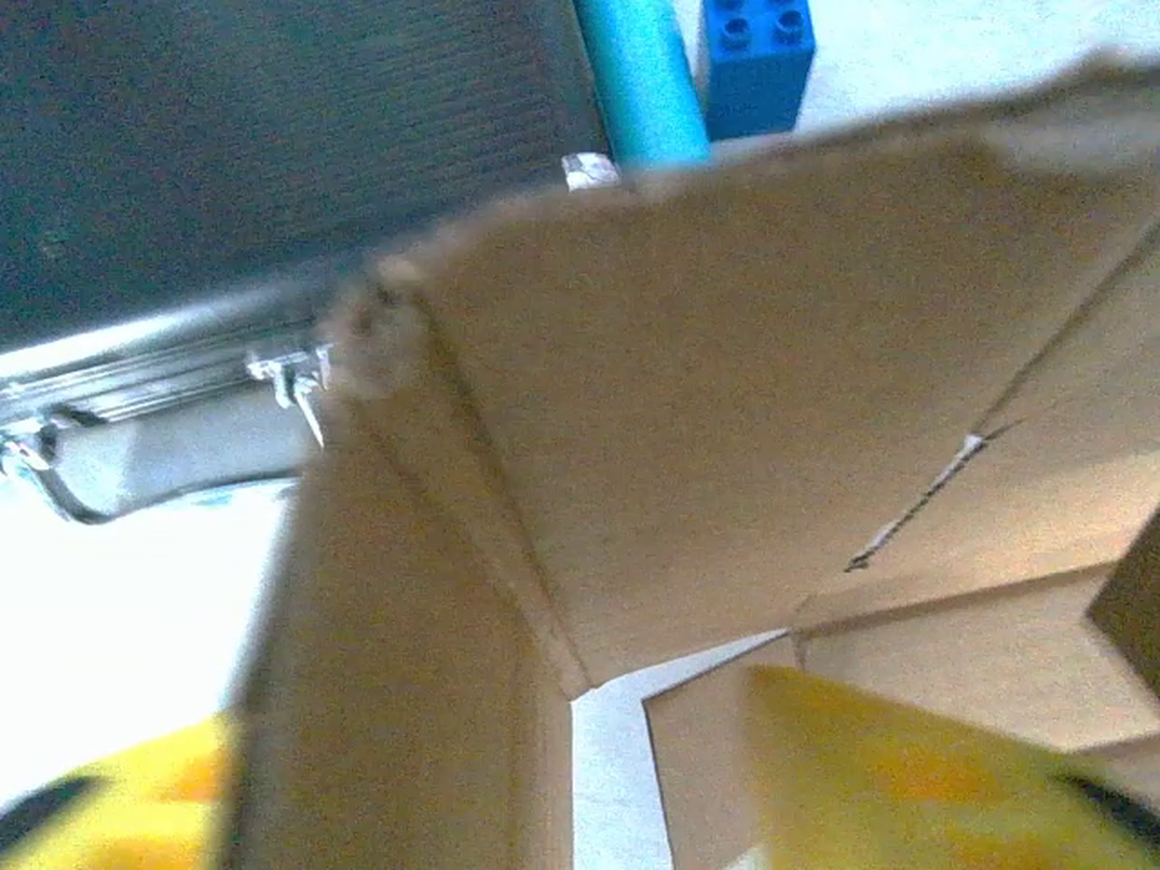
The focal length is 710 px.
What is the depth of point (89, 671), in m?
0.23
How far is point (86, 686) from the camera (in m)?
0.23
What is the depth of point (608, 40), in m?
0.23
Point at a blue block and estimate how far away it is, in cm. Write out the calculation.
Location: (758, 64)
Opposite edges: (698, 71), (809, 71)
Span in pixels = 809 - 698 = 111 px
Actual span ~ 3.4 cm
Distance = focal length * actual span / span in pixels = 710 * 3.4 / 111 = 21.7 cm
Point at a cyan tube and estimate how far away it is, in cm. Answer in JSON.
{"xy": [638, 82], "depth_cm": 22.2}
